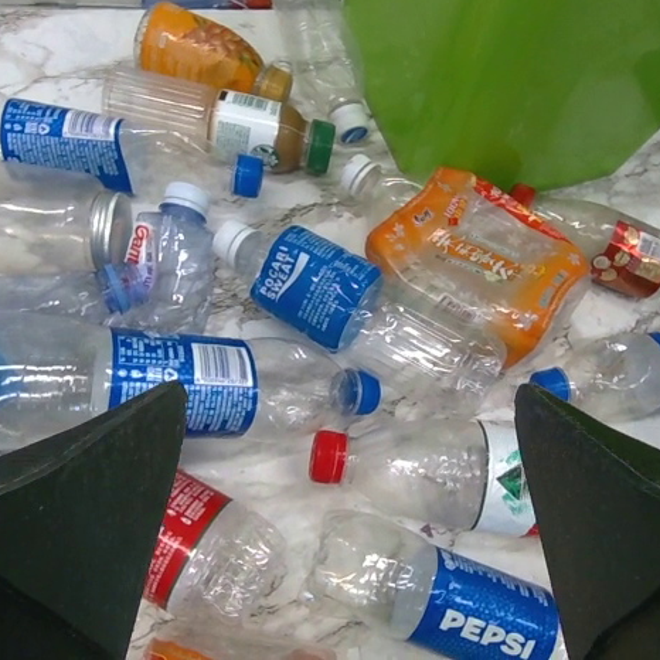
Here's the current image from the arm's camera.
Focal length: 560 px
### Is the label at (310, 283)'s width under 3 centimeters?
nope

### Which is farther out, the label at (310, 283) or the blue-labelled bottle at (24, 376)?
the label

